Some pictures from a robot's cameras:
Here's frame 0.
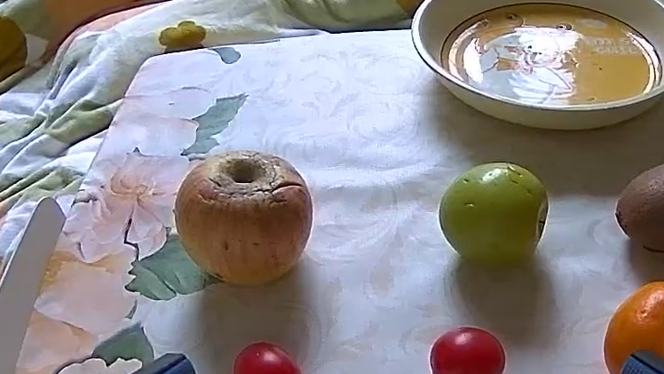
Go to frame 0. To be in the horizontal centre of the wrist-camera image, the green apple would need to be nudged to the left.
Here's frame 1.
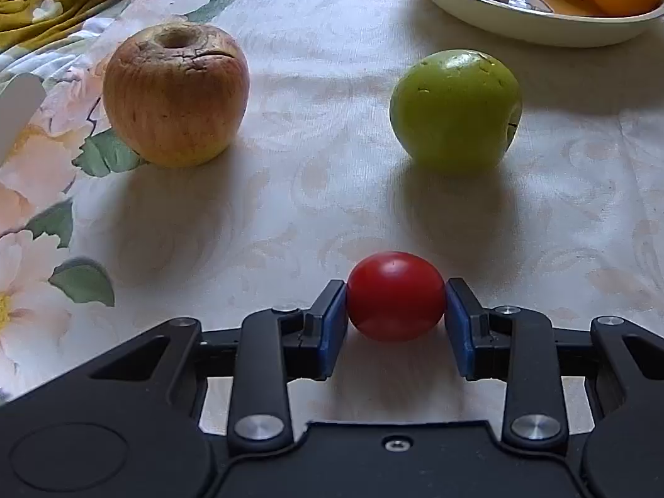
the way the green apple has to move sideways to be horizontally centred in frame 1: left.
